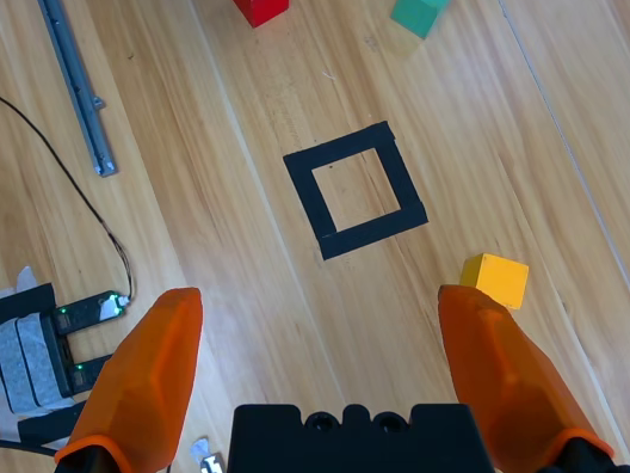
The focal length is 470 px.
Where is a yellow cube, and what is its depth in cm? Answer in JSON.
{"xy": [494, 280], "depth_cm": 39.1}
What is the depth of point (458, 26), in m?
0.448
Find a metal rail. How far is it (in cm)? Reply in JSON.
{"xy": [70, 69], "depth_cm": 40.8}
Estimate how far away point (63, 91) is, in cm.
41.9
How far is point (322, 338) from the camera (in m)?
0.408
